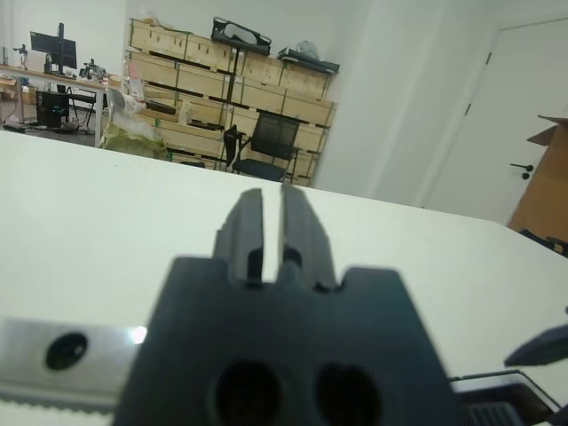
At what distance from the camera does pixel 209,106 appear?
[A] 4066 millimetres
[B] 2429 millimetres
B

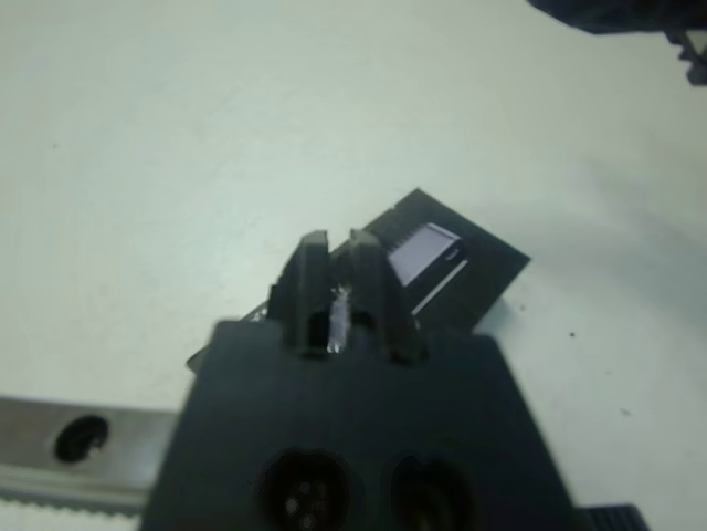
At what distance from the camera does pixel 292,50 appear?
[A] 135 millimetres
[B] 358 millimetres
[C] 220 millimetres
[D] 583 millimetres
C

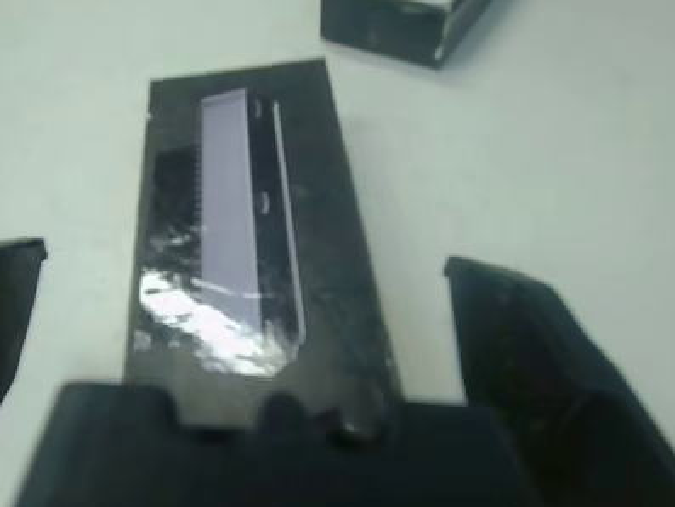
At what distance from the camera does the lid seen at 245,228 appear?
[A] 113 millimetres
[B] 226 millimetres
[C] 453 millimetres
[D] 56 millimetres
A

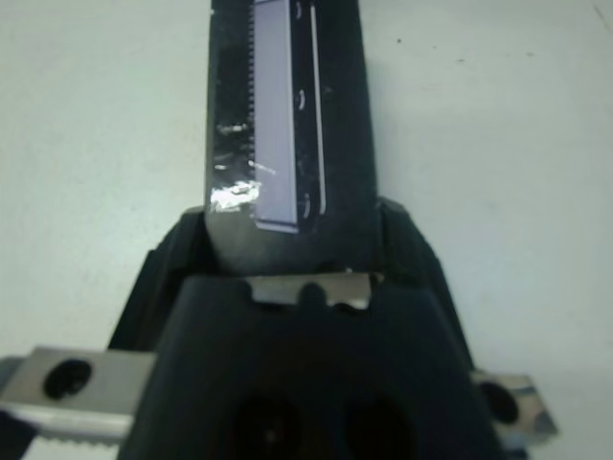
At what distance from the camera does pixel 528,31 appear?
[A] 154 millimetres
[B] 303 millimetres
A

